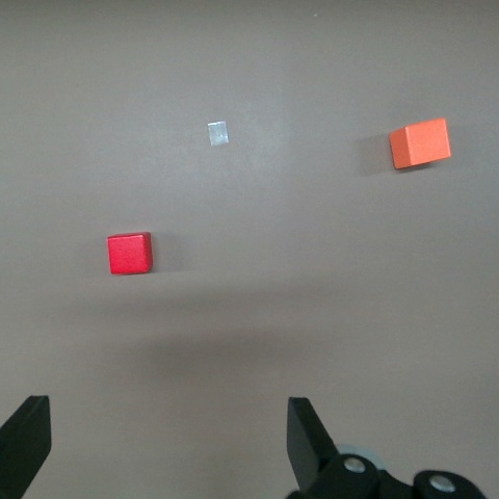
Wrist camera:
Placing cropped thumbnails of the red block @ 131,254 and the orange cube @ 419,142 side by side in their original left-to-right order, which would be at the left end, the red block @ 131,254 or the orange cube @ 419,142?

the red block

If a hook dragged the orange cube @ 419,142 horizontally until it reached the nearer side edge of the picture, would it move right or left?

right

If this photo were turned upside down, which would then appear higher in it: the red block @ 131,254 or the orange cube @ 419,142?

the red block

